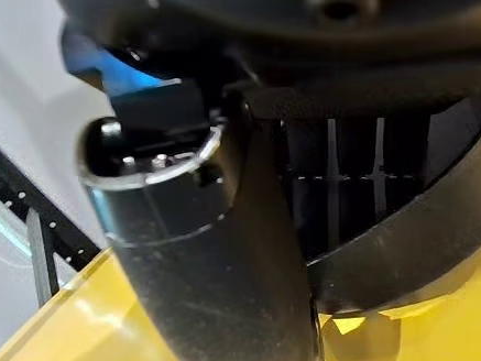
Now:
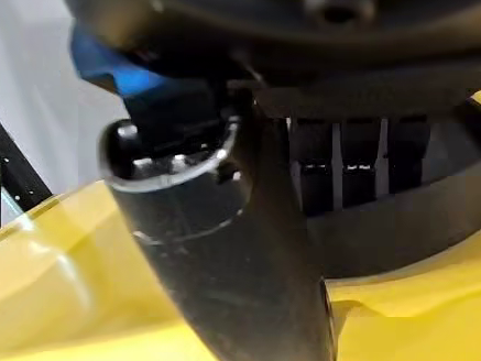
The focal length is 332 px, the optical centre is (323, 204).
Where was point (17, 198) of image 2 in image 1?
[68, 259]
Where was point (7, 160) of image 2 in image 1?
[53, 224]
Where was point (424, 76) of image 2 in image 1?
on the gripper
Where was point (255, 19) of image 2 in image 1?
on the gripper
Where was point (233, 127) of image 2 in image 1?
on the gripper
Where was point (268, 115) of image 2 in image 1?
on the gripper
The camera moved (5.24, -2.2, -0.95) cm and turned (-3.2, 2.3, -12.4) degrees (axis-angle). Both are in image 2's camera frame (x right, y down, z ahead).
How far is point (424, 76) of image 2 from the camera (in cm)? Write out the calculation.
In image 1: it moves with the camera, so can't triangulate
Estimated depth ≈ 5.9 cm
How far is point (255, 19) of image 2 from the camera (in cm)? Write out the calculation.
In image 1: it moves with the camera, so can't triangulate
Estimated depth ≈ 4.6 cm
